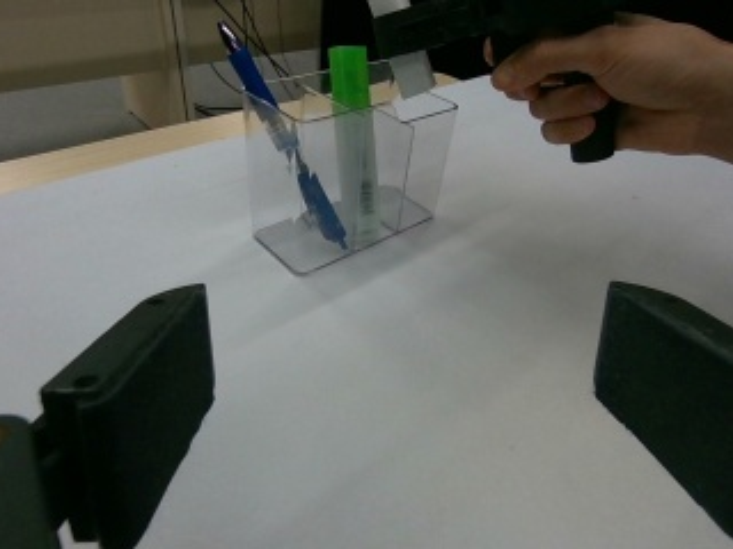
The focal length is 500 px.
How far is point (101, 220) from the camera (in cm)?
33.9
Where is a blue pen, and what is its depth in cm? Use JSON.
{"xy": [282, 136], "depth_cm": 26.3}
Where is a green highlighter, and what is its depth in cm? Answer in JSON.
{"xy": [347, 56], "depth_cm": 29.9}
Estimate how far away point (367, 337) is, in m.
0.276
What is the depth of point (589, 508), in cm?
20.9
